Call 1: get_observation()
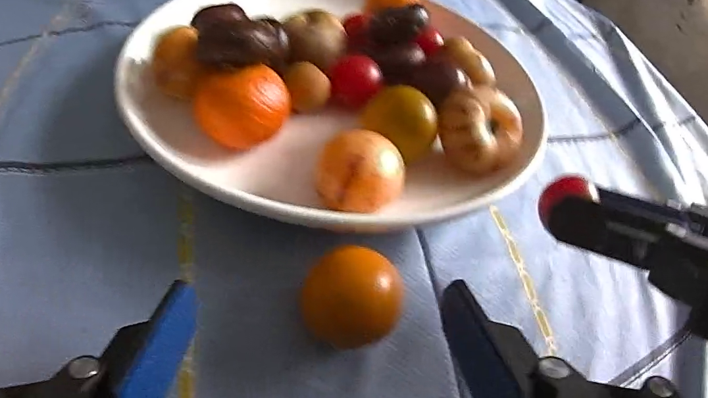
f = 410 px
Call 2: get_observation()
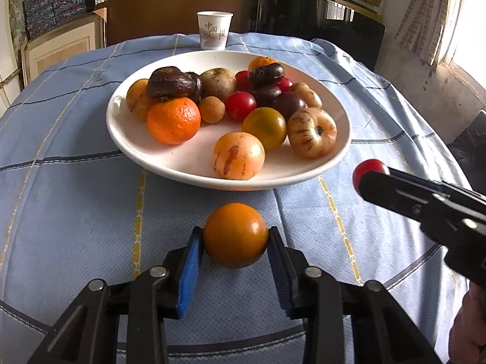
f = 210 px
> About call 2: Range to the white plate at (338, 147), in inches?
6.6 inches
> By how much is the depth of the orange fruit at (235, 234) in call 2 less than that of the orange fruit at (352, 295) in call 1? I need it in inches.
1.1 inches
